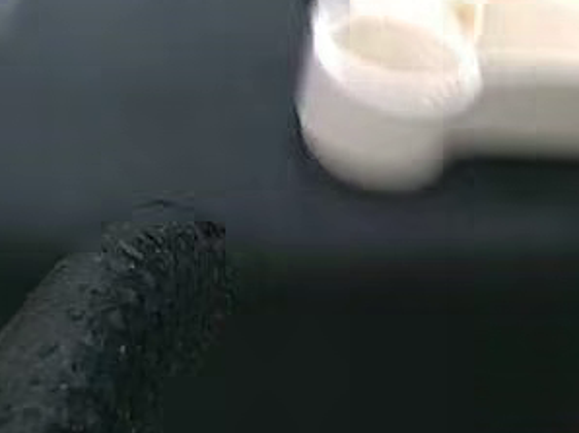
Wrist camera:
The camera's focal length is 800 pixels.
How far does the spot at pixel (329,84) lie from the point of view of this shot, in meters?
Approx. 0.240 meters
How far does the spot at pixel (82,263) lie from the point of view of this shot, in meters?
Approx. 0.077 meters
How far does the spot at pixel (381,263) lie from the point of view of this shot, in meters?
Approx. 0.249 meters
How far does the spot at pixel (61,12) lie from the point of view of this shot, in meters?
Approx. 0.303 meters
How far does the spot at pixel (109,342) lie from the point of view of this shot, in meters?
Approx. 0.069 meters
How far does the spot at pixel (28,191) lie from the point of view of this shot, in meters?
Approx. 0.244 meters
